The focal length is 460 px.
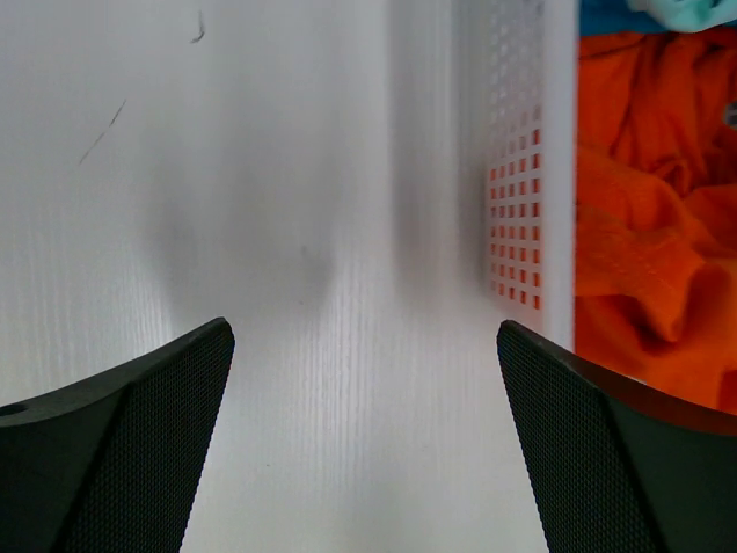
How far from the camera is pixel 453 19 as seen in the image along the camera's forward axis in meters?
0.259

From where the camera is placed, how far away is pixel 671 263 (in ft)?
0.547

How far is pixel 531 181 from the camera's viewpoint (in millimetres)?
201

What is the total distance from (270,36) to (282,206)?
8.7 centimetres

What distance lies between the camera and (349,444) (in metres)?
0.266

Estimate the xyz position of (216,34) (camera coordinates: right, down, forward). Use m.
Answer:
(-0.075, -0.120, 0.223)

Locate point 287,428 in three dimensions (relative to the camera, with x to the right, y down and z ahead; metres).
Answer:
(-0.045, 0.085, 0.254)

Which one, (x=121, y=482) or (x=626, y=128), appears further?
(x=626, y=128)

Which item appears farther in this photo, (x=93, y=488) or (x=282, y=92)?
(x=282, y=92)

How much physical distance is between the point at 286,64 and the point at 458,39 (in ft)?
0.335

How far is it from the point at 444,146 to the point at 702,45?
0.181 m

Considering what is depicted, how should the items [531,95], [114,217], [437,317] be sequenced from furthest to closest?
[437,317]
[114,217]
[531,95]

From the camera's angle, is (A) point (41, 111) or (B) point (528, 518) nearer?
(A) point (41, 111)

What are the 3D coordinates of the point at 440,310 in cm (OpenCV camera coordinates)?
(4.4, 2.0, 27.5)

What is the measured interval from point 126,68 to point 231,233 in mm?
90

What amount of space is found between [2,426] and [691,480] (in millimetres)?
98

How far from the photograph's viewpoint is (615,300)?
0.186 meters

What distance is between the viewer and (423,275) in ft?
0.884

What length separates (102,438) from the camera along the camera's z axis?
0.264 ft

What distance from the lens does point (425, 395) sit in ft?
0.912

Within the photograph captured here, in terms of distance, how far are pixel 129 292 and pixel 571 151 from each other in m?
0.209

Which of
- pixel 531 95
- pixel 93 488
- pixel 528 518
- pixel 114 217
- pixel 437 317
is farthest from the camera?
pixel 528 518

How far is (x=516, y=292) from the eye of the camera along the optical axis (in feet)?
0.742
